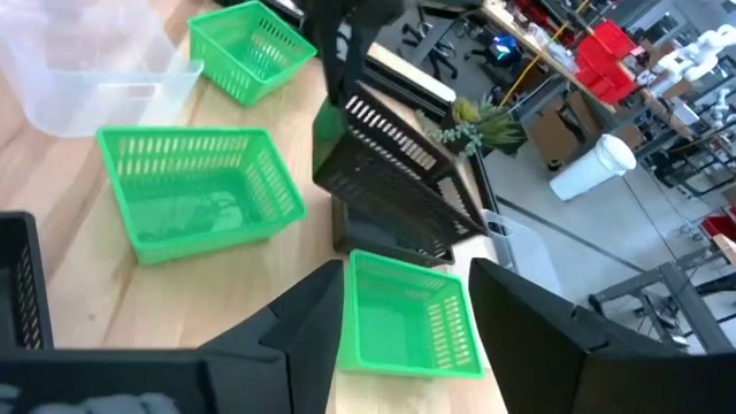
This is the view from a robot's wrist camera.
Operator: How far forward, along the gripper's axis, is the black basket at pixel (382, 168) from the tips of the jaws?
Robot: about 5.9in
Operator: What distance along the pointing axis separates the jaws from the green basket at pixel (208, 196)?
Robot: about 10.1in
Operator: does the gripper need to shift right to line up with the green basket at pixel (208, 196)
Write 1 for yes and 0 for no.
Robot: 0
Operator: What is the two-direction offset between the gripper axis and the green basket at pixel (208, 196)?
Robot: left 6.8in, down 2.5in
